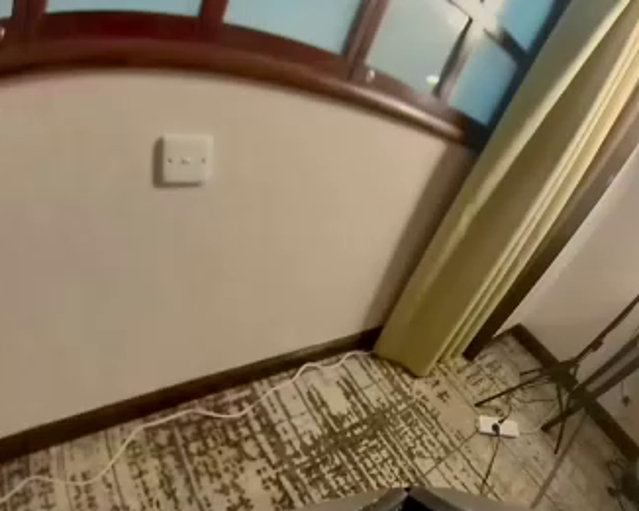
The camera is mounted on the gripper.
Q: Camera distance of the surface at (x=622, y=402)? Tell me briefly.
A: In camera coordinates, the surface at (x=622, y=402) has a depth of 960 mm.
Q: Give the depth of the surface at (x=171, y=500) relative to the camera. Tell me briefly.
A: From the viewpoint of this photo, the surface at (x=171, y=500) is 646 mm away.
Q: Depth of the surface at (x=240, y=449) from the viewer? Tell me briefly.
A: The distance from the camera to the surface at (x=240, y=449) is 812 mm.
